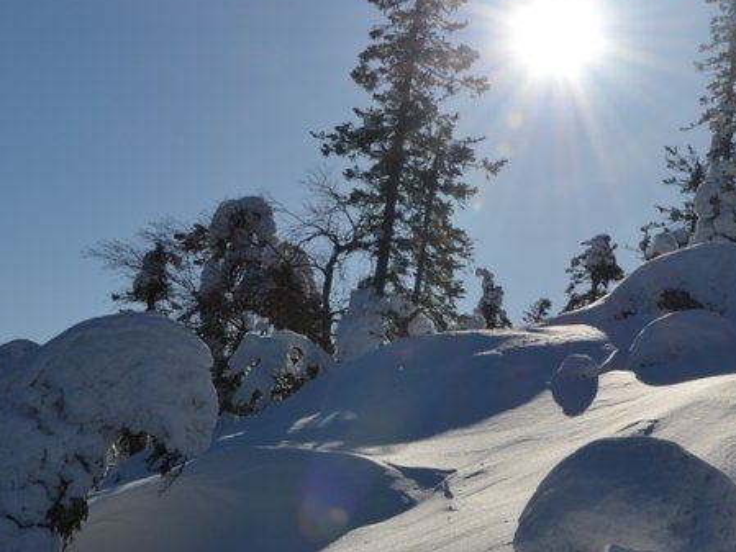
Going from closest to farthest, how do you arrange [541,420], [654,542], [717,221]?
[654,542] → [541,420] → [717,221]

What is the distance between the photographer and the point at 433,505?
11.0m

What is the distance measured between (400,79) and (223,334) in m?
10.5

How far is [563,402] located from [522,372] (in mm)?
2140

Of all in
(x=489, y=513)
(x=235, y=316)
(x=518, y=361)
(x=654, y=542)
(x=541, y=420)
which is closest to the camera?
(x=654, y=542)

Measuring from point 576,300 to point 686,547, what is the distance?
35000 mm

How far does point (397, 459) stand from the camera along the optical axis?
1333cm

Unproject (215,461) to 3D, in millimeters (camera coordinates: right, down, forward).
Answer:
(-2329, 2841, 13140)

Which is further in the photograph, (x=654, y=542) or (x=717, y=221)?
(x=717, y=221)

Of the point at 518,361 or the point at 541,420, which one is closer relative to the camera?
the point at 541,420

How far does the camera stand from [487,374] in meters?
17.3

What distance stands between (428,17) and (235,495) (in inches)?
865

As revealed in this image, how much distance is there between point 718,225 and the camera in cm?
3271

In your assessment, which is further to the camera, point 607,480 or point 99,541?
point 99,541

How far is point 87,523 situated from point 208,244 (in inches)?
667

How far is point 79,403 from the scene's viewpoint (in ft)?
34.0

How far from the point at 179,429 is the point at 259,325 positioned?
14953 mm

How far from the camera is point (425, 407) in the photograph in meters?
16.5

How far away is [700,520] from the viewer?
4955mm

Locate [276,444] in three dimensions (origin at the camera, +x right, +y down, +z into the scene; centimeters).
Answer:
(-161, 298, 1510)

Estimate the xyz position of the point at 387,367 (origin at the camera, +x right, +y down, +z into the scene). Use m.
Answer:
(0.43, 1.99, 18.50)

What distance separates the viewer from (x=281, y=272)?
27394mm

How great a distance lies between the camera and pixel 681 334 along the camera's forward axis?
1660 centimetres
